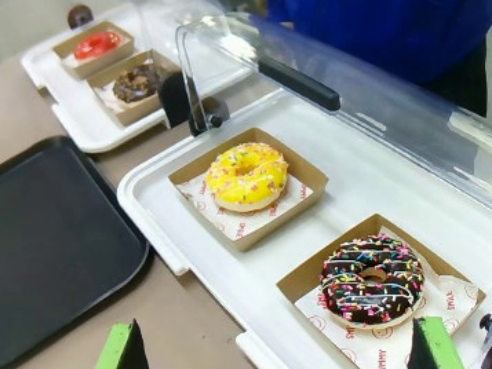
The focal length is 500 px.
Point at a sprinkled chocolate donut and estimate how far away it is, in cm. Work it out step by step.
Location: (371, 280)
Edge pixels: (321, 280), (423, 280)
Size in pixels = 423 - 321 = 102 px
Actual size: about 9.0 cm
Depth = focal length * actual size / size in pixels = 500 * 9.0 / 102 = 44.1 cm
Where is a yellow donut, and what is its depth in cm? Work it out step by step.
Location: (246, 178)
Edge pixels: (212, 195), (282, 160)
Size in pixels = sqrt((282 - 212)^2 + (195 - 160)^2) = 78 px
Actual size: about 8.7 cm
Depth = focal length * actual size / size in pixels = 500 * 8.7 / 78 = 55.8 cm
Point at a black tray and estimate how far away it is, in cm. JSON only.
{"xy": [37, 245], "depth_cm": 54.9}
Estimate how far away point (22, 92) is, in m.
0.830
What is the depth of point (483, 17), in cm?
70.7
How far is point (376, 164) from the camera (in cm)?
59.2
